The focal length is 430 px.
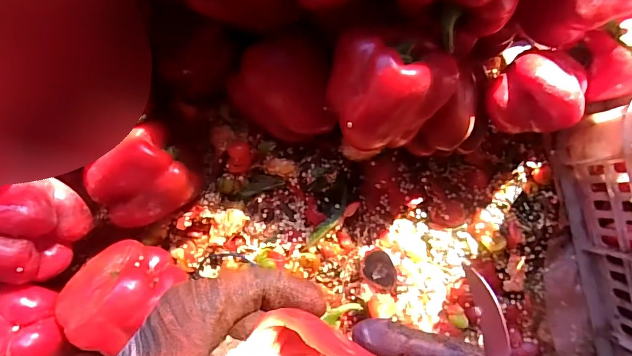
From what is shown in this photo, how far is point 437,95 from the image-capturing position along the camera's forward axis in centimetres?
32.2

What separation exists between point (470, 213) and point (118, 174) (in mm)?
336

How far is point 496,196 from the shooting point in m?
0.434

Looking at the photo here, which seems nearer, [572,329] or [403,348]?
[403,348]

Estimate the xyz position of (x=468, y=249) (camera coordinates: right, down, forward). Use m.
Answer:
(0.154, 0.072, 0.432)

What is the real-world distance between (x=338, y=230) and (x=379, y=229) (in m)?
0.043

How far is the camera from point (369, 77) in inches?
12.17

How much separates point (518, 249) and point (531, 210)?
1.62 inches

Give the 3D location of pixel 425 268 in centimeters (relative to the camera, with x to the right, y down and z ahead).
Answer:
(11.1, 9.2, 43.3)

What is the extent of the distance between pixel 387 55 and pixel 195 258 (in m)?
0.273

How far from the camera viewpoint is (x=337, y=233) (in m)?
0.423

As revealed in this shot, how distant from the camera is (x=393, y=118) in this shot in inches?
12.59

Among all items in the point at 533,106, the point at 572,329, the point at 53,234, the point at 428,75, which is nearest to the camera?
the point at 428,75

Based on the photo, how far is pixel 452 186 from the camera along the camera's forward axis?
1.399 feet

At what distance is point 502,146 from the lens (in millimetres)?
436

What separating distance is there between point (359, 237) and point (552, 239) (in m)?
0.192

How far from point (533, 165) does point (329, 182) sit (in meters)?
0.201

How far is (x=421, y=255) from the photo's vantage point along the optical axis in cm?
43.2

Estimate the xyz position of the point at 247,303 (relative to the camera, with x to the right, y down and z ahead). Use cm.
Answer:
(-3.7, 6.8, 23.1)

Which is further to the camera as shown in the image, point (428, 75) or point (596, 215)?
point (596, 215)

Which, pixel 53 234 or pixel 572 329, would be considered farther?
pixel 572 329

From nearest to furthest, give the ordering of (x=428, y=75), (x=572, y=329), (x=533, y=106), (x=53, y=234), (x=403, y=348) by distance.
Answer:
(x=403, y=348) → (x=428, y=75) → (x=533, y=106) → (x=53, y=234) → (x=572, y=329)

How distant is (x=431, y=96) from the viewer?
321 millimetres
